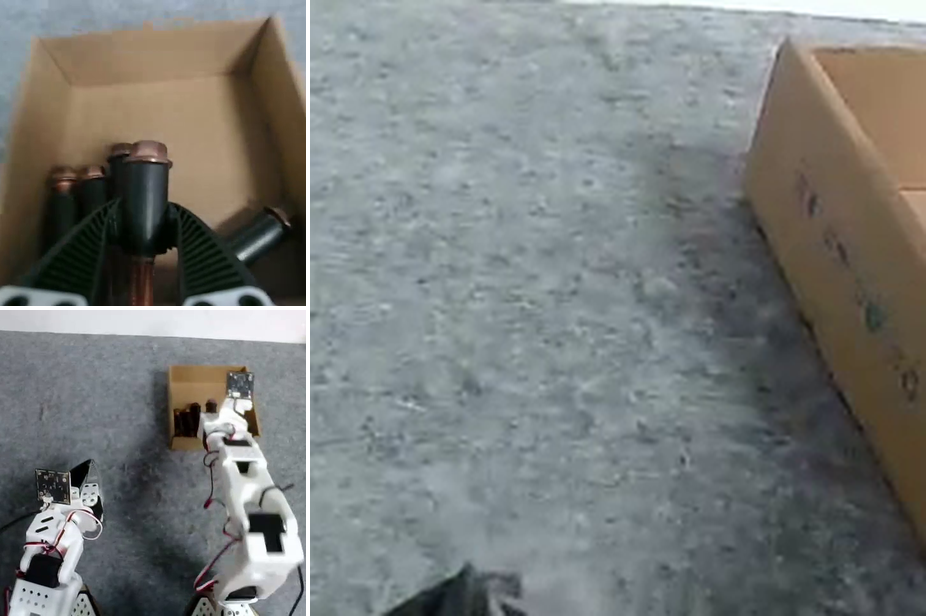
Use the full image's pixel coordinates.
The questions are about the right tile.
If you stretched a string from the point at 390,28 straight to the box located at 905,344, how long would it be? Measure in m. It comes to 0.233 m.
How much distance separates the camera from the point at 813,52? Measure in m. The point at 813,52 sits about 0.358 m away.
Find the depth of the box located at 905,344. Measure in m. I'd estimate 0.290 m.
